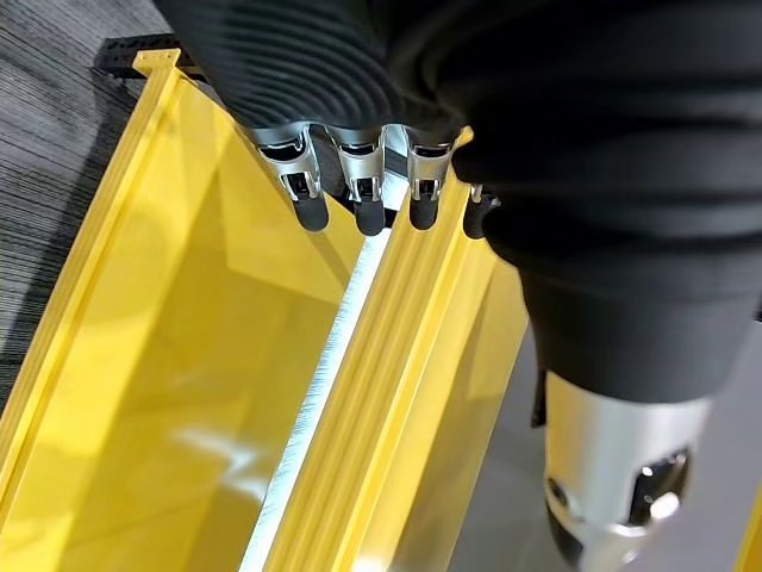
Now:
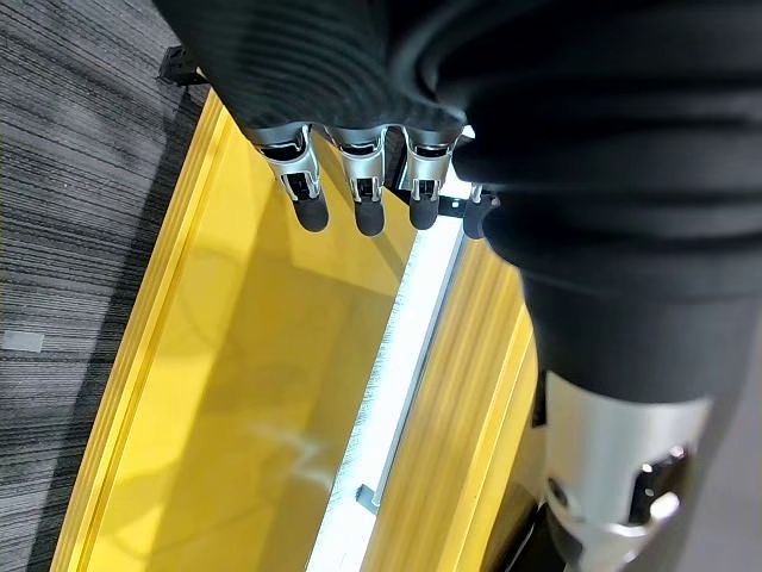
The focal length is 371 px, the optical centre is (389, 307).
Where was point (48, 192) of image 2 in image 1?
out of view
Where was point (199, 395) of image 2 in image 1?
[118, 398]
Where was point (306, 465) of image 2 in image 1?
[237, 474]
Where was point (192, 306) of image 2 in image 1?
[113, 304]
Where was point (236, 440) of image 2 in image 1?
[159, 446]
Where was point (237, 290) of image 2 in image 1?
[166, 289]
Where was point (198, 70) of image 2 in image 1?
[134, 65]
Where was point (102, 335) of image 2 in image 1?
[14, 334]
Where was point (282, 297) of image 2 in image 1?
[216, 299]
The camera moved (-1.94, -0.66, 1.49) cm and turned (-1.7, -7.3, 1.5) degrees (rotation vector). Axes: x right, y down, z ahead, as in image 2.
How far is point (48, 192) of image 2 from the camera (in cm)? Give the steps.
In image 1: out of view, so can't triangulate
Depth ≈ 41.8 cm
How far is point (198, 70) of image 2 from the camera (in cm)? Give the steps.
In image 1: (134, 65)
Lens distortion: small
Corrected for the turn = (134, 65) rotated by (1.7, 7.3, -1.5) degrees = (189, 74)
Parallax in x = 189 − 198 = -9 px, too small to triangulate
Depth ≈ 42.4 cm
